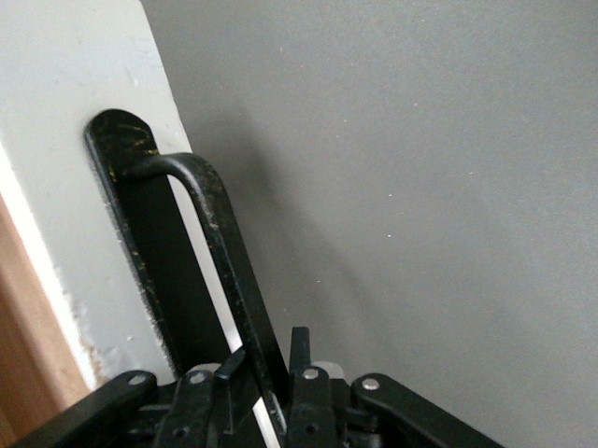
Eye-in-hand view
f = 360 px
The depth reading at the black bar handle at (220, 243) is 5.1 inches.
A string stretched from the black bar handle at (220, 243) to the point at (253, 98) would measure 7.4 inches.
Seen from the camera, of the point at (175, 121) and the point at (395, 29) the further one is the point at (395, 29).
